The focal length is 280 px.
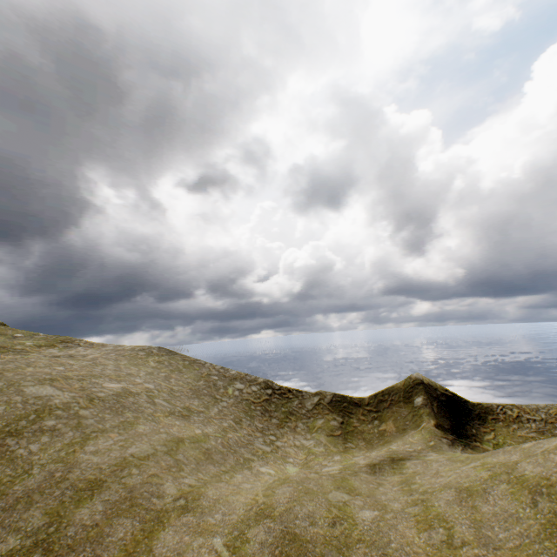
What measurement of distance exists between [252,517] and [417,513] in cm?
594

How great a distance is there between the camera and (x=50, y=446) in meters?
12.7

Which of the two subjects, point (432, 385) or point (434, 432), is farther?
point (432, 385)

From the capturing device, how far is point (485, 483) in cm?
1024

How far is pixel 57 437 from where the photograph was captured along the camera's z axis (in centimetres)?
1334

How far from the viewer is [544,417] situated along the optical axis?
24.5m

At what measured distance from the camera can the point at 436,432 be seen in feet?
72.3

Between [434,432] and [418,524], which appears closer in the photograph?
[418,524]

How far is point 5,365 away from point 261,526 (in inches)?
819

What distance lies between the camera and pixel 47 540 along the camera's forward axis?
27.9 feet

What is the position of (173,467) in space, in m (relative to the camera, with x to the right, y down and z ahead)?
(-4.92, 8.88, 13.07)

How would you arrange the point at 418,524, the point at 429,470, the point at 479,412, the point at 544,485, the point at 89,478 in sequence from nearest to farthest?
the point at 544,485
the point at 418,524
the point at 89,478
the point at 429,470
the point at 479,412

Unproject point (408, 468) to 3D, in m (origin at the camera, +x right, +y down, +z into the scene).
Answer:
(7.17, 10.48, 15.35)

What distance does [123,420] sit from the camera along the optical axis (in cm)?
1642

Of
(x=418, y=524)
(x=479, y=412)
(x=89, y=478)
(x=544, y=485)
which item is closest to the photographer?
(x=544, y=485)

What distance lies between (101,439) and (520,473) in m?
17.8

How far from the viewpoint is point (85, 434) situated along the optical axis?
14.0 meters

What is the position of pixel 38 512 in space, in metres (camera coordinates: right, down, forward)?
(-8.07, 7.87, 9.38)

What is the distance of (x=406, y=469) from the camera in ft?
50.3

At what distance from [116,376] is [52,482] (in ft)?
42.0

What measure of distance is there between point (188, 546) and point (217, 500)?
245 cm

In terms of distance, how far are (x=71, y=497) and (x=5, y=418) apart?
6.90m

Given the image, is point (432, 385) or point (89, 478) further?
point (432, 385)
